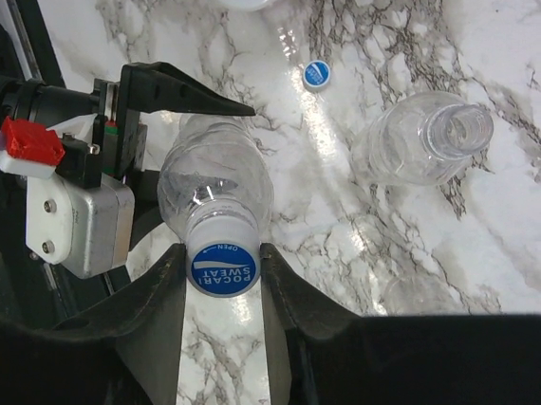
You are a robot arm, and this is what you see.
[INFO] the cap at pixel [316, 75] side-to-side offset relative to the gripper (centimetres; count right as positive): +9
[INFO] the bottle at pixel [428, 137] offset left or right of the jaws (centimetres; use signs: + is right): +11
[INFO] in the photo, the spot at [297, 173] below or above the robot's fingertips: above
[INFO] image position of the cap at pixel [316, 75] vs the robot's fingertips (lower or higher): higher
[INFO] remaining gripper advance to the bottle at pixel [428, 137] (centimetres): 8
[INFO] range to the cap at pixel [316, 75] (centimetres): 39
